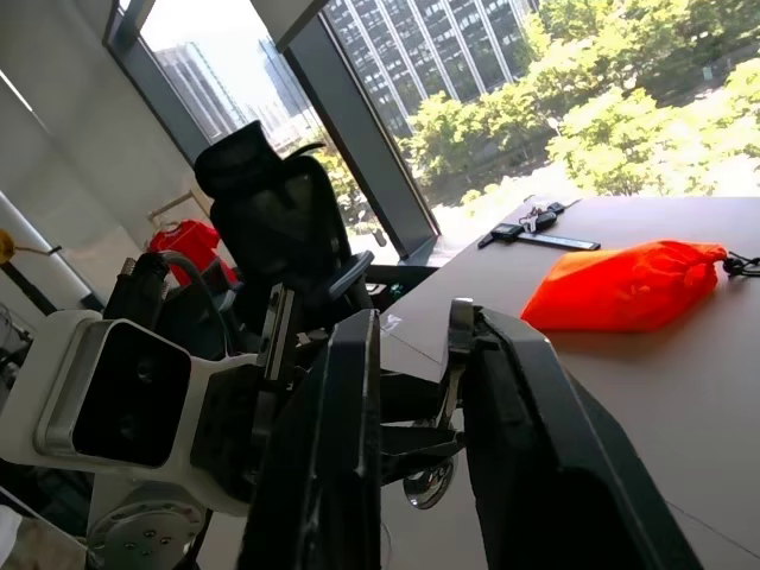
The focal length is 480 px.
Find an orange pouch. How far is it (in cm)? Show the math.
Location: (634, 290)
Edge pixels: (624, 249), (624, 330)
Apparent size = 330 - 249 = 81 px
Actual size ≈ 8.0 cm
Depth = focal length * actual size / apparent size = 480 * 8.0 / 81 = 47.4 cm
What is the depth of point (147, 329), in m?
0.180
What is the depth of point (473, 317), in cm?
8.8
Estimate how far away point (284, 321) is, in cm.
19.5
